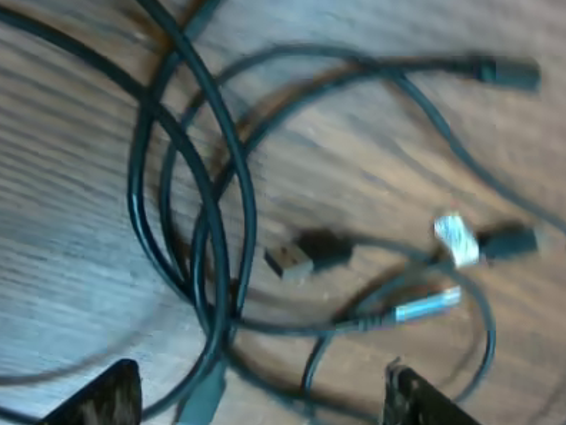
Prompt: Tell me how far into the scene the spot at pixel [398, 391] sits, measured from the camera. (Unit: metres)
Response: 0.089 metres

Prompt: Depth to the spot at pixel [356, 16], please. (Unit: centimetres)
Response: 14.9 centimetres

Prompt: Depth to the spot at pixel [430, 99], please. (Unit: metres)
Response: 0.165 metres

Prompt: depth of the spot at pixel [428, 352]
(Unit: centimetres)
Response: 20.9 centimetres

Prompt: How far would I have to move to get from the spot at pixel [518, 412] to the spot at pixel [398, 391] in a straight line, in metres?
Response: 0.191 metres

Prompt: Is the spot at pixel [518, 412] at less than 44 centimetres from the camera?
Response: yes

